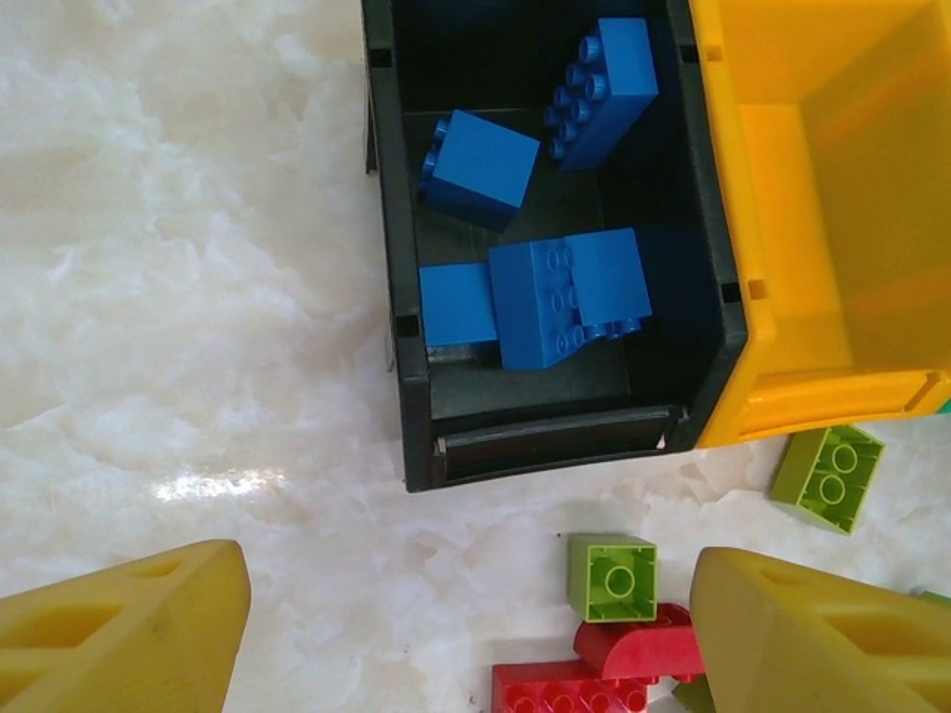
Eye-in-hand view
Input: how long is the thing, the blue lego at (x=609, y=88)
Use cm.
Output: It's 6.4 cm long.
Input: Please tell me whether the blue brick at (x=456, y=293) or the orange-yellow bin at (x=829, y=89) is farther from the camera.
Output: My answer is the orange-yellow bin.
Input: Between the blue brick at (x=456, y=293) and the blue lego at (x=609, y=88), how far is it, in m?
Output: 0.096 m
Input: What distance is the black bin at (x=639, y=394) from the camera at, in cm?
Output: Maybe 26.3 cm.
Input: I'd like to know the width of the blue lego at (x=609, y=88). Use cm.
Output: roughly 3.4 cm
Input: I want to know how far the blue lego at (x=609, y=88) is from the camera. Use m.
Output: Maybe 0.219 m.
